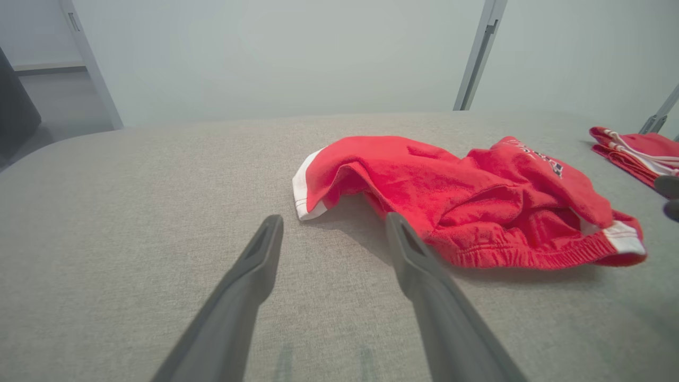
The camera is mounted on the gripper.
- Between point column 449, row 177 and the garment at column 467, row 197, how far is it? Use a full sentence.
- A straight line from the garment at column 467, row 197 to point column 449, row 177 would be 20 millimetres long.
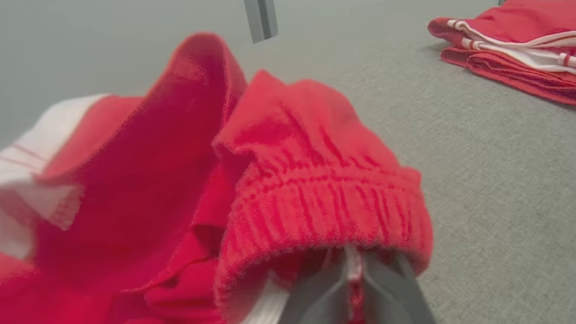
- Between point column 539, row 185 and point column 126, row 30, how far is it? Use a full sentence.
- A straight line from point column 126, row 30 to point column 539, row 185 would be 609 millimetres long.
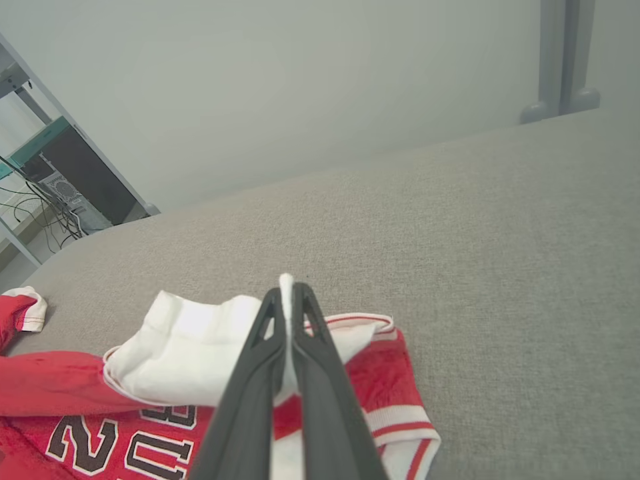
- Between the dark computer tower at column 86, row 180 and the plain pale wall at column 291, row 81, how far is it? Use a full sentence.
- A straight line from the plain pale wall at column 291, row 81 to the dark computer tower at column 86, row 180 would be 1030 millimetres long.
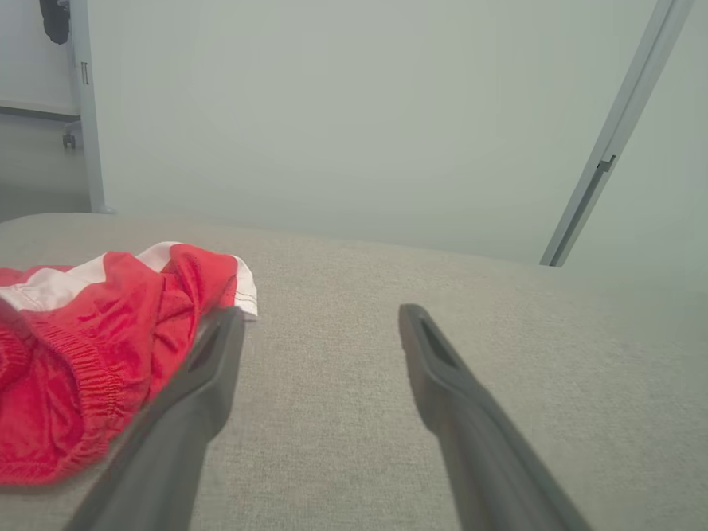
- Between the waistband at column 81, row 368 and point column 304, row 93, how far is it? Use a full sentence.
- A straight line from point column 304, row 93 to the waistband at column 81, row 368 would be 599 millimetres long.
